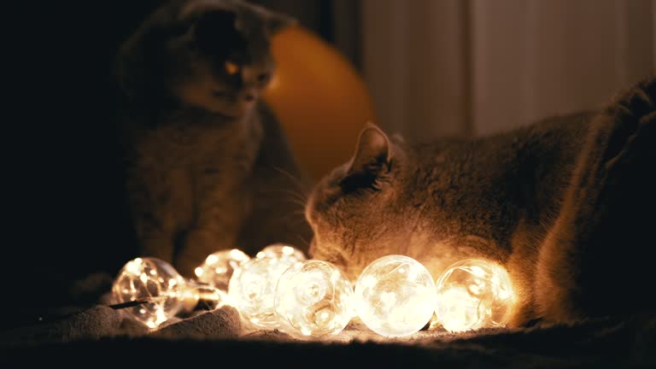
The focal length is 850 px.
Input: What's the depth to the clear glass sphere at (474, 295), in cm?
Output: Around 64.3 centimeters.
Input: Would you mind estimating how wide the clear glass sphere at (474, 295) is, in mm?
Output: Around 60 millimeters.
